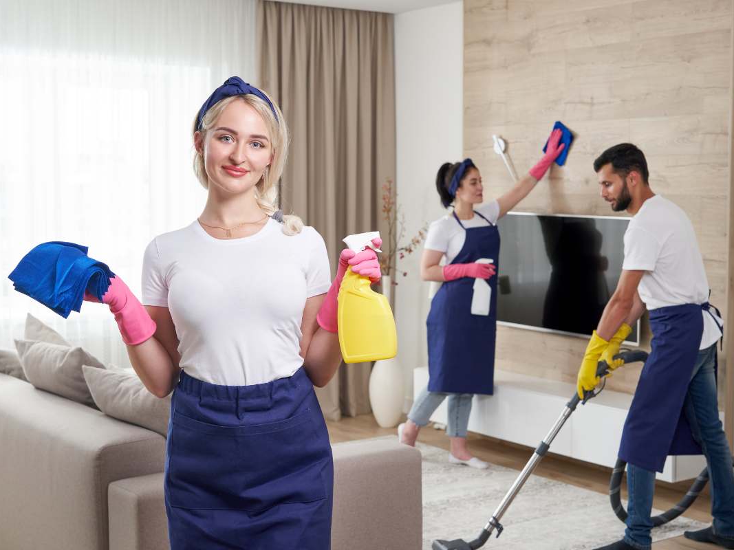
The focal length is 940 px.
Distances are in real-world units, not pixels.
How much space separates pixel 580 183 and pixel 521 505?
1.70 meters

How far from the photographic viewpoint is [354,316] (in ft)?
5.85

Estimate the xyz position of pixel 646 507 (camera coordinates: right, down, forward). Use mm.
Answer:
(1014, 841, 3380)

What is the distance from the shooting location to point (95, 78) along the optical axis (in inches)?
206

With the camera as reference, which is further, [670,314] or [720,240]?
[720,240]

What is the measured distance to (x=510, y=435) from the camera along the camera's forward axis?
4.87 metres

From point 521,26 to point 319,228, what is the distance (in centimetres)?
179

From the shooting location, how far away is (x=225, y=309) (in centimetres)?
178

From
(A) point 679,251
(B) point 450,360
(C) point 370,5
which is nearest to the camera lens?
(A) point 679,251

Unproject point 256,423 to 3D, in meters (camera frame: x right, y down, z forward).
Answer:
(-0.21, 0.28, 1.79)

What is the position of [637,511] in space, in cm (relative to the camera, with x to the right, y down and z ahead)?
(98, 86, 339)

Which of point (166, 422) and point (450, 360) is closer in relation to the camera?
point (166, 422)

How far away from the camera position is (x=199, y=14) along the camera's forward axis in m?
5.59

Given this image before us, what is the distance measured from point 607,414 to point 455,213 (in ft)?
4.13

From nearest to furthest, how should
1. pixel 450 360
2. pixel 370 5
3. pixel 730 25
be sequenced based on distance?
pixel 730 25 → pixel 450 360 → pixel 370 5

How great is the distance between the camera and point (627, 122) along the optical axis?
4.57m

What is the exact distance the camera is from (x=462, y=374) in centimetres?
481

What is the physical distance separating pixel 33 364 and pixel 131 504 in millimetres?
1143

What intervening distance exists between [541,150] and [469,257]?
744 millimetres

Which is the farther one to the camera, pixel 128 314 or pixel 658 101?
pixel 658 101

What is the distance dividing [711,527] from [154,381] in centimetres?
262

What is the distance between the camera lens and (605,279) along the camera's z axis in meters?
4.68

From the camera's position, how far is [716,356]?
365cm
